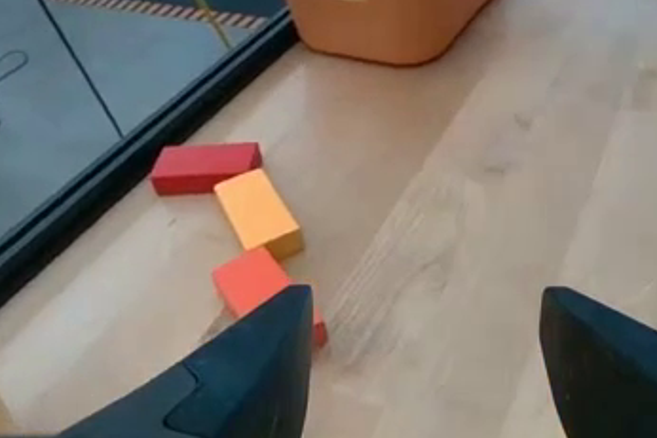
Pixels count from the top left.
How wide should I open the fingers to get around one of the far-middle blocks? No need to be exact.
3 cm
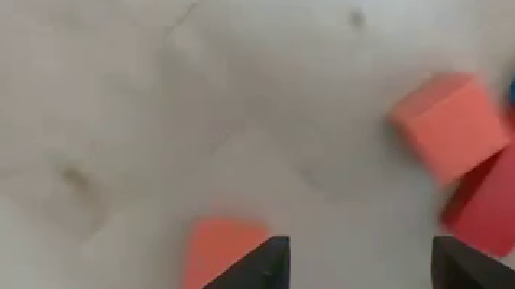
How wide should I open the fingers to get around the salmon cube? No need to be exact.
3 cm
